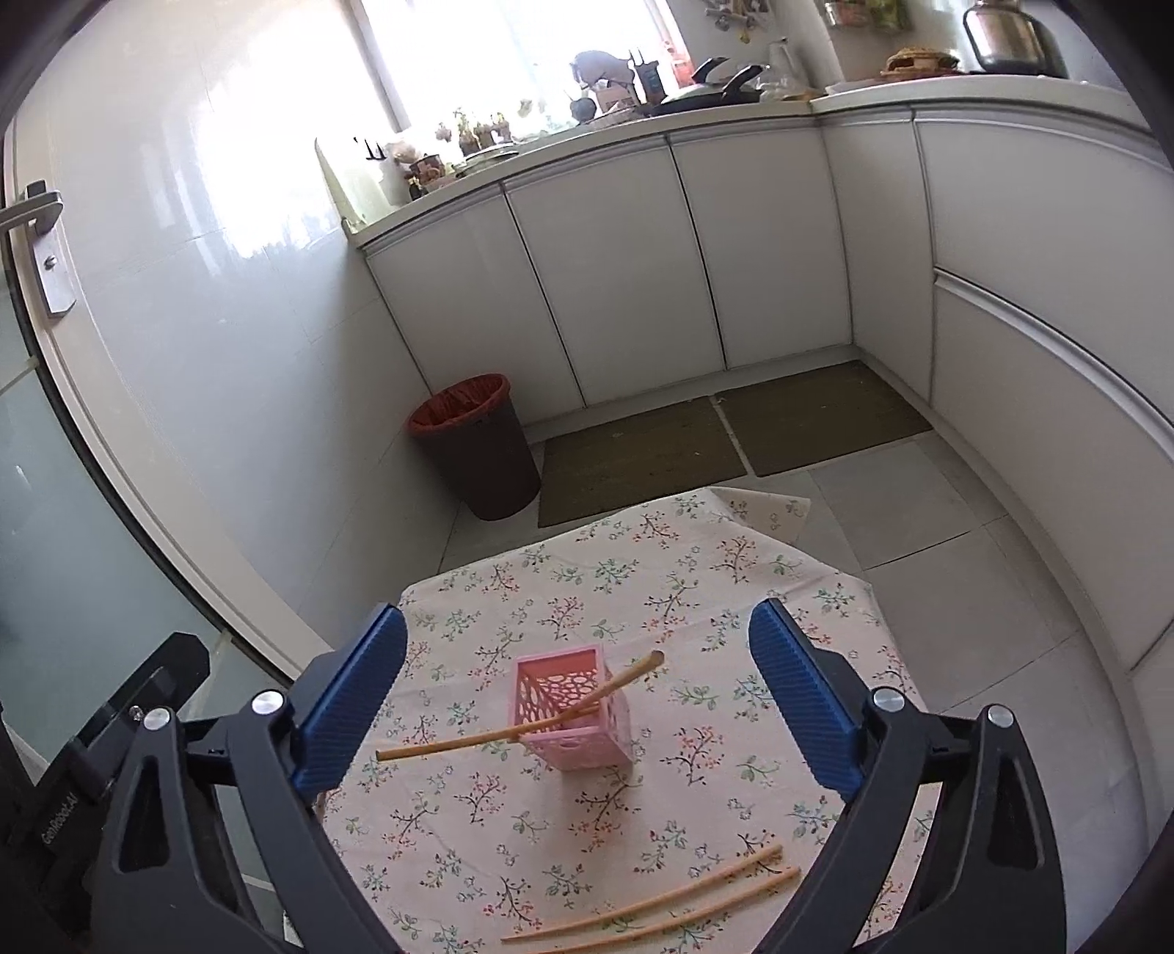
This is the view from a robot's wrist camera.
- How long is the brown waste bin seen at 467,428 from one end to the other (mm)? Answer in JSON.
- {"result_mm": 366}
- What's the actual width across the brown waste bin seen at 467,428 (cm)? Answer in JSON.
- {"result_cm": 22.4}
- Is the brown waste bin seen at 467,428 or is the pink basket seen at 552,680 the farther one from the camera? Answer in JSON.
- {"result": "brown waste bin"}
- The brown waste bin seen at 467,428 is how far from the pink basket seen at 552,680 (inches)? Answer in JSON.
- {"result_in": 27.4}
